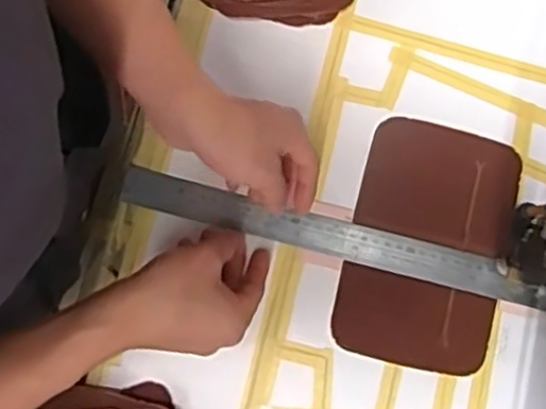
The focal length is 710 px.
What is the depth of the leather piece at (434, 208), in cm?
61.0
